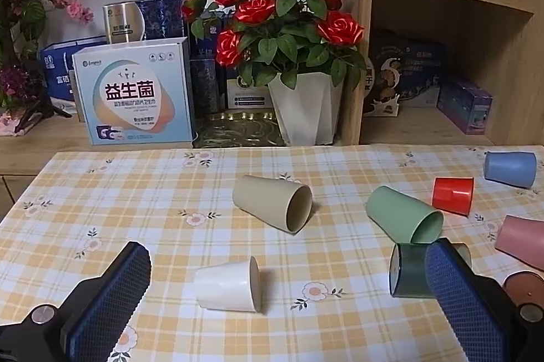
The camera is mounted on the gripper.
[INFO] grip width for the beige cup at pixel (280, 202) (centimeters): 6
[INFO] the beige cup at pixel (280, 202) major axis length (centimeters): 12
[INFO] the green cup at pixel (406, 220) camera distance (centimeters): 43
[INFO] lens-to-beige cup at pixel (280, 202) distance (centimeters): 45
